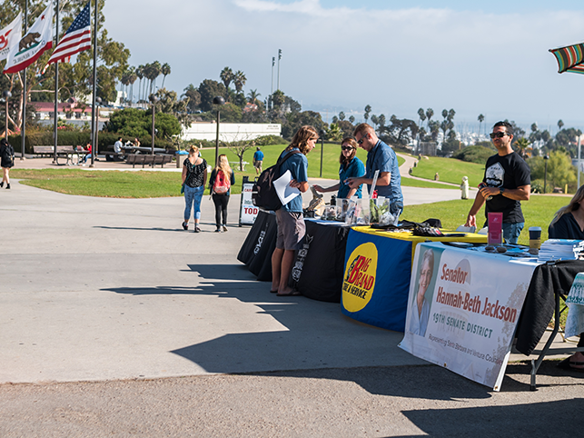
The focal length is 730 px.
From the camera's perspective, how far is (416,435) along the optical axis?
4.54m

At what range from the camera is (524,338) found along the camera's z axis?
17.4 ft

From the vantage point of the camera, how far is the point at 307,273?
28.5ft

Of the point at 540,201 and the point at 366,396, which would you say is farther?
the point at 540,201

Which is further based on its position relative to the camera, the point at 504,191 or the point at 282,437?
the point at 504,191

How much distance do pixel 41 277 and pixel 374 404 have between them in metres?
5.89

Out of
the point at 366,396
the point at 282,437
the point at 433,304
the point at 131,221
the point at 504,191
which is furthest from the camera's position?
the point at 131,221

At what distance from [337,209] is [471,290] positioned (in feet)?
10.4

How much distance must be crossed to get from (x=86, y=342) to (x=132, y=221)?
10.6 m

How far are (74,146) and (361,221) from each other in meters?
48.7

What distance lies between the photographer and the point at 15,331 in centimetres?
677

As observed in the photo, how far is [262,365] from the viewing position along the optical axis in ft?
19.4

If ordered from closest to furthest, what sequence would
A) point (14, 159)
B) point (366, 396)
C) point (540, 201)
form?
point (366, 396) < point (540, 201) < point (14, 159)

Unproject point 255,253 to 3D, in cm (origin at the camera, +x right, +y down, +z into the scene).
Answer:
(-52, 48, 1037)

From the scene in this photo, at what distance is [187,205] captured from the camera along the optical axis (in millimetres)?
15778

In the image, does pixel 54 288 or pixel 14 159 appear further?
pixel 14 159

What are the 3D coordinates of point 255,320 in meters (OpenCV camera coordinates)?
(-0.37, 1.04, 7.52)

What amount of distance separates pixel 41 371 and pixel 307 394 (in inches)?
81.6

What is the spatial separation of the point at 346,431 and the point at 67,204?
665 inches

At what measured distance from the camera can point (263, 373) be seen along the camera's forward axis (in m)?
5.70

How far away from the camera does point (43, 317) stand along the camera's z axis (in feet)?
24.1

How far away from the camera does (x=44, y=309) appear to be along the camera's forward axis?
303 inches

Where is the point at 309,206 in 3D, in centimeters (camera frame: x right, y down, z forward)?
(22, -16, 954)
